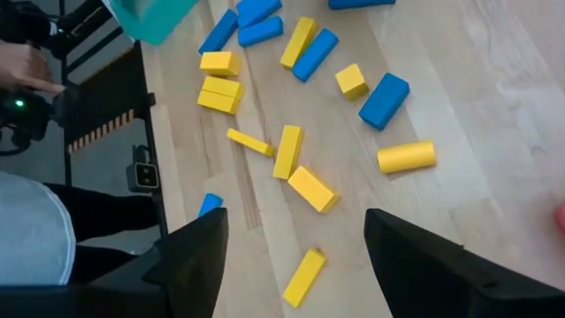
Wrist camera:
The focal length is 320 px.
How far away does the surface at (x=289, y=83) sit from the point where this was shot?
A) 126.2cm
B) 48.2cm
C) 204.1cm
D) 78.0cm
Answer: B
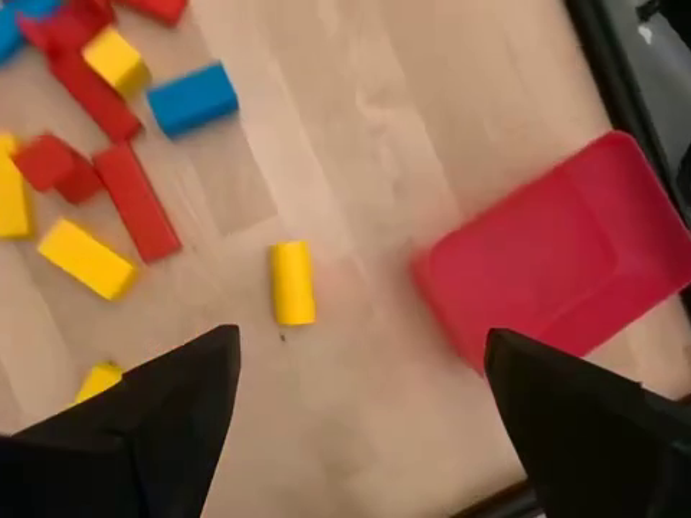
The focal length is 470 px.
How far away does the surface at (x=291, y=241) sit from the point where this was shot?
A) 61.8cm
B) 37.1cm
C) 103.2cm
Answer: B
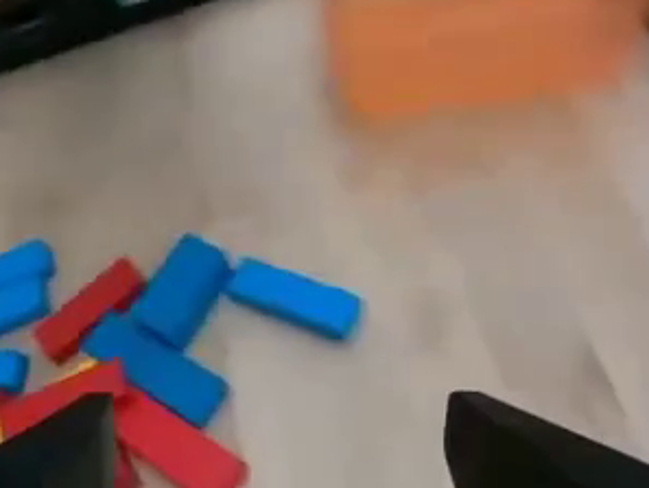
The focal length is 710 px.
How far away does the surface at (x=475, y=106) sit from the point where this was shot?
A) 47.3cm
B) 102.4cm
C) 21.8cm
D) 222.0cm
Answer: A
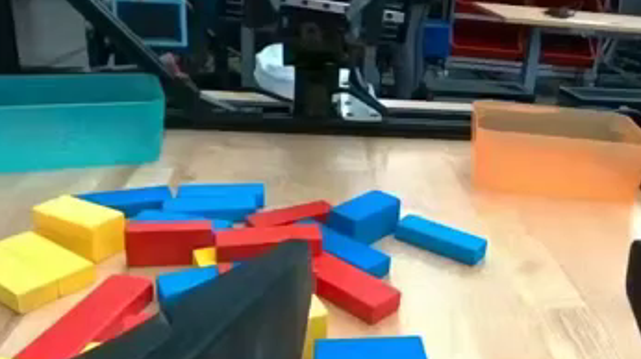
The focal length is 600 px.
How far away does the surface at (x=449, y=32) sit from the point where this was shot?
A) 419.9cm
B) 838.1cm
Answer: A
